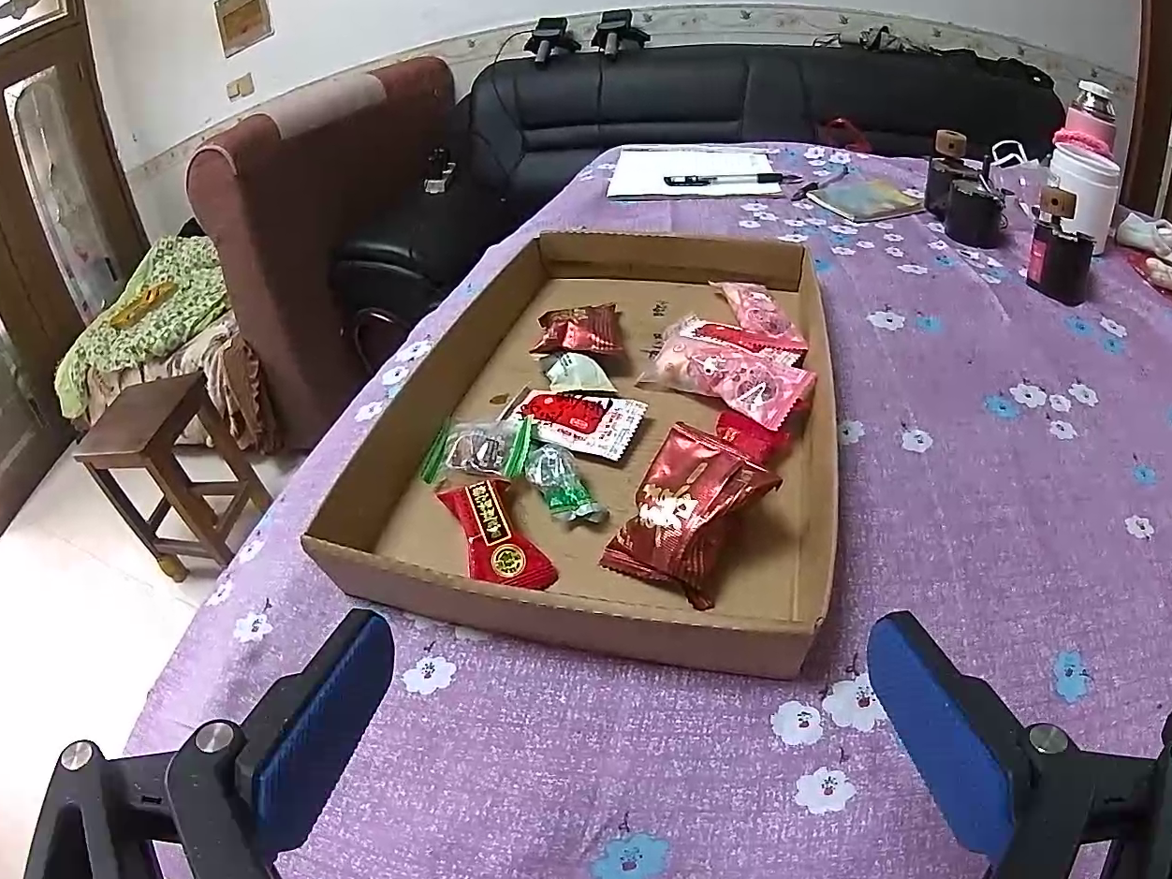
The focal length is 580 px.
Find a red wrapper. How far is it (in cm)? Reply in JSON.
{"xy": [698, 478], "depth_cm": 22.2}
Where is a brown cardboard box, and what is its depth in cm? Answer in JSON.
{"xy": [382, 537], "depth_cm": 25.5}
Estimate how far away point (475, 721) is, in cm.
18.7
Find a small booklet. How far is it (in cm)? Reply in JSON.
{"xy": [865, 199], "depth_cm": 53.4}
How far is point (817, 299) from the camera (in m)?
0.320
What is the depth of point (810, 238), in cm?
47.0
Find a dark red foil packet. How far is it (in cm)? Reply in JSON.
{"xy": [501, 554], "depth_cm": 22.8}
